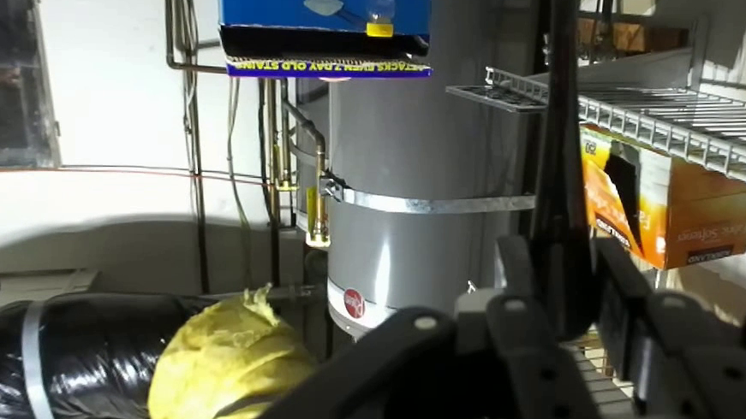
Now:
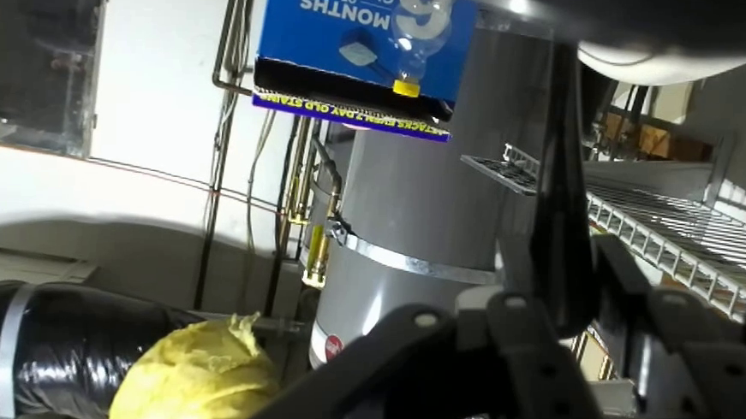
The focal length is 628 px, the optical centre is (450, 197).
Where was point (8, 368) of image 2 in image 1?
[38, 385]
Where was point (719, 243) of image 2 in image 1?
[711, 122]
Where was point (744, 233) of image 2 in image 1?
[734, 108]
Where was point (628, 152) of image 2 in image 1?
[606, 53]
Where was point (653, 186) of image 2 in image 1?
[637, 81]
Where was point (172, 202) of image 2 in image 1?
[156, 194]
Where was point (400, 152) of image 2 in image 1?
[378, 98]
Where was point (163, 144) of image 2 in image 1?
[133, 138]
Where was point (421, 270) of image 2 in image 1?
[423, 209]
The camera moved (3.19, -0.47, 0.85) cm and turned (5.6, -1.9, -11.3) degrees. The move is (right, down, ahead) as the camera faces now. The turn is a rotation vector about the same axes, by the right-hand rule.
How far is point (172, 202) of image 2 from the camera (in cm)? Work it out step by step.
Same point in image 1: (156, 194)
Lens distortion: small
Corrected for the turn = (156, 194) rotated by (-5.6, 1.9, 11.3) degrees = (181, 200)
Parallax in x = 181 − 172 = 9 px, too small to triangulate
Estimated depth ≈ 241.5 cm
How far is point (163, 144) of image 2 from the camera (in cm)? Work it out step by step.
Same point in image 1: (133, 138)
Lens distortion: small
Corrected for the turn = (133, 138) rotated by (-5.6, 1.9, 11.3) degrees = (172, 142)
Parallax in x = 172 − 163 = 9 px, too small to triangulate
Estimated depth ≈ 237.2 cm
